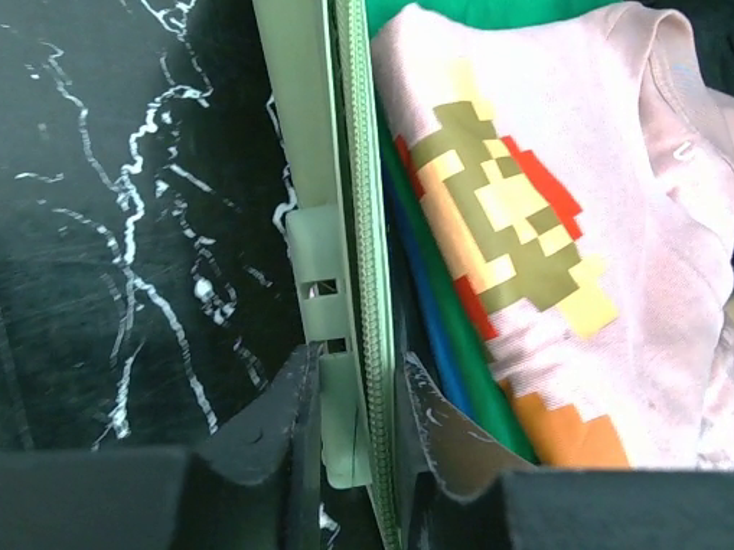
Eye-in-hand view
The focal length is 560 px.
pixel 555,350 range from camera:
17.8 centimeters.
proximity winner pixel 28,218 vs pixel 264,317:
Pixel 28,218.
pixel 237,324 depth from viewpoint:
22.2 centimeters.
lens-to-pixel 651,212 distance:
22.4 centimeters.
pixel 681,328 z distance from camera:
20.7 centimeters.
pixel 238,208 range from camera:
23.2 centimeters.
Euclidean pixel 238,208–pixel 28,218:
7.5 centimeters.
